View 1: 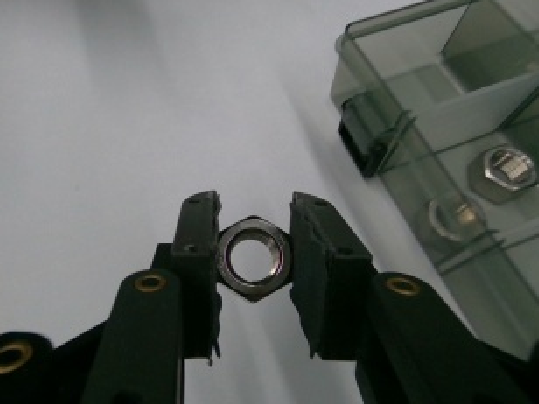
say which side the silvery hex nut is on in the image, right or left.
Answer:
right
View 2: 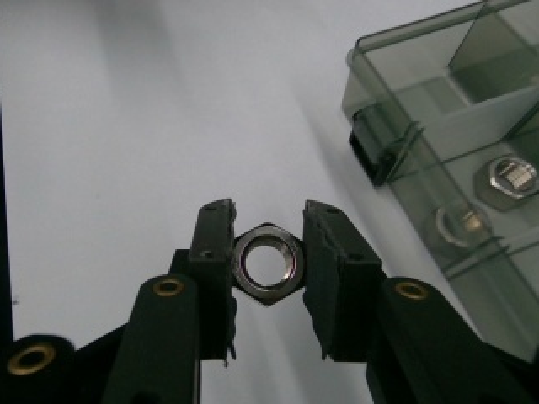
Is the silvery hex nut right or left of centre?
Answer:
right
